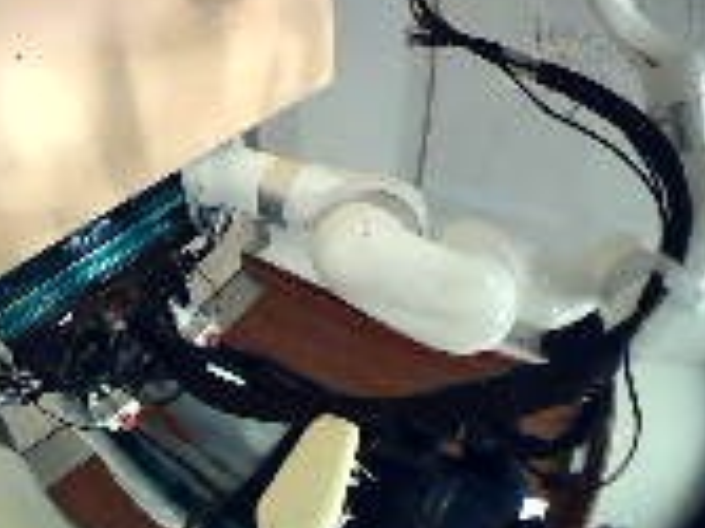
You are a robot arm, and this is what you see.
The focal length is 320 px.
What's the z-distance of the surface at (360, 289) from the camera?
A. 0.314 m
B. 0.159 m
C. 0.081 m
D. 0.618 m

A.

Could you estimate how far the surface at (398, 171) is from the camera?
A. 0.469 m
B. 1.274 m
C. 0.285 m
D. 0.773 m

B.

Of the surface at (398, 69) and the surface at (259, 171), is the latter farther from the camera?
A. Yes
B. No

B.

Work out how far the surface at (517, 196) is from the camera's viewpoint.
A. 1.892 m
B. 1.148 m

B.

What distance separates the surface at (517, 196) from the surface at (48, 285)?
A. 0.679 m
B. 1.313 m
C. 4.917 m
D. 2.541 m

B.

